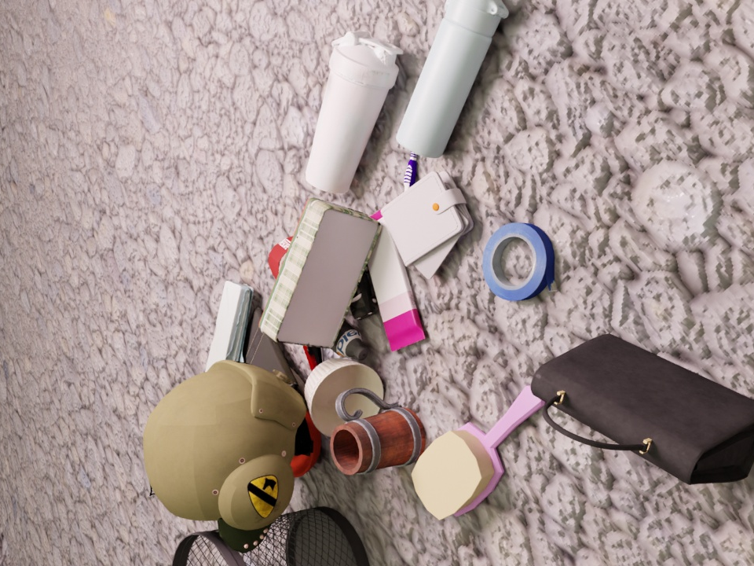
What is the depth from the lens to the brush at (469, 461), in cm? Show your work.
Edge pixels: (423, 504), (538, 397)
Physical size across the line of sight ≈ 19.5 cm
Size in pixels = √((538 − 423)² + (504 − 397)²) = 157 px
Focal length ≈ 720 px
Distance from the camera = focal length × physical size / size in pixels = 720 × 19.5 / 157 = 89.4 cm
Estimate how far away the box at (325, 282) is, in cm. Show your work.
Edge pixels: (344, 207), (292, 344)
Physical size across the line of sight ≈ 20.5 cm
Size in pixels = √((344 − 292)² + (344 − 207)²) = 147 px
Distance from the camera = focal length × physical size / size in pixels = 720 × 20.5 / 147 = 100.4 cm
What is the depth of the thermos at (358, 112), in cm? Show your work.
Edge pixels: (367, 32), (333, 194)
Physical size across the line of sight ≈ 23.3 cm
Size in pixels = √((367 − 333)² + (194 − 32)²) = 166 px
Distance from the camera = focal length × physical size / size in pixels = 720 × 23.3 / 166 = 101.1 cm
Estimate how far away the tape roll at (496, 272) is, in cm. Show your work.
Edge pixels: (516, 222), (516, 301)
Physical size across the line of sight ≈ 9.4 cm
Size in pixels = 301 − 222 = 79 px
Distance from the camera = focal length × physical size / size in pixels = 720 × 9.4 / 79 = 85.7 cm
